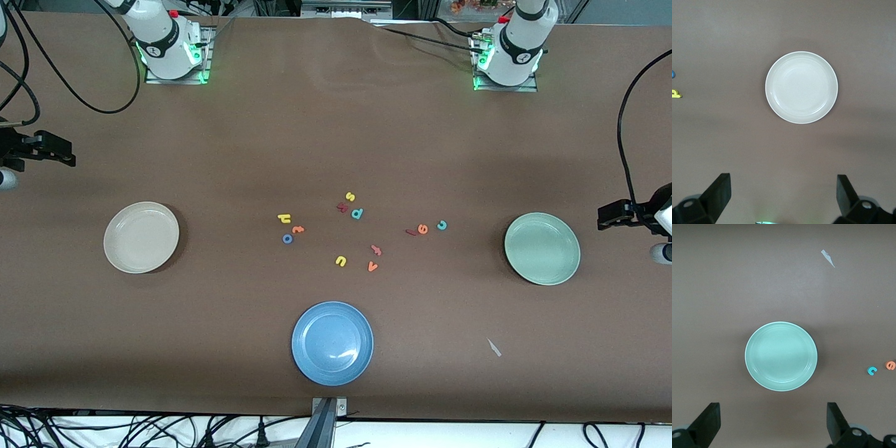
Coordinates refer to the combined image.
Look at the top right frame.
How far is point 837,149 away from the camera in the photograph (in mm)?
551

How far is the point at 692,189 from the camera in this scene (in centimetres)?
65.0

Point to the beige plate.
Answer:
(801, 86)

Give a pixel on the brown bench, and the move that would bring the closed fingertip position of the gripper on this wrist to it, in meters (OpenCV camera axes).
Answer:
(889,140), offset (0.320, 0.027, 0.360)

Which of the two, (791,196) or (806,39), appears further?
(791,196)

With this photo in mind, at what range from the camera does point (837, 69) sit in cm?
49.0

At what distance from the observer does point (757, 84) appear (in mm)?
528

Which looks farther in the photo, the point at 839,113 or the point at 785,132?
the point at 785,132

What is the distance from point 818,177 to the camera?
1.915ft

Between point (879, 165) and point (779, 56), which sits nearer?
point (779, 56)

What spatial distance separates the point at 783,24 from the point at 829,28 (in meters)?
0.122

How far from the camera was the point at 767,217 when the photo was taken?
648 mm

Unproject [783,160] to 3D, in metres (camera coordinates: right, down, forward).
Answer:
(-0.002, 0.157, 0.582)

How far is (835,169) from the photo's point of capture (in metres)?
0.569

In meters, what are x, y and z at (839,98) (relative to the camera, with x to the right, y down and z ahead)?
(0.161, -0.040, 0.510)

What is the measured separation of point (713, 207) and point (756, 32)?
46.1 cm

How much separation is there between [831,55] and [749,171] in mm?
446

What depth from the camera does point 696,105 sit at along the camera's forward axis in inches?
22.27

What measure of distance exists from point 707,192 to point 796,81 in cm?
41.8
